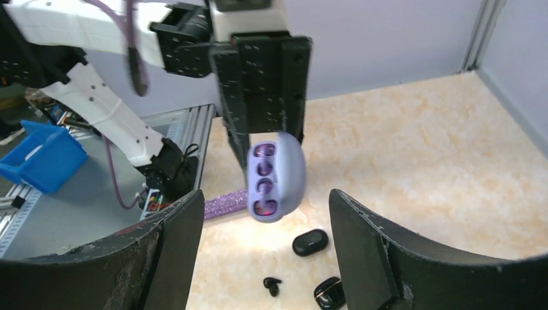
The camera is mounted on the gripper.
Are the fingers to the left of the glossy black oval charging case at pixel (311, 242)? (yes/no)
yes

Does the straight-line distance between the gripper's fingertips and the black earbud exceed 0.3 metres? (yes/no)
yes

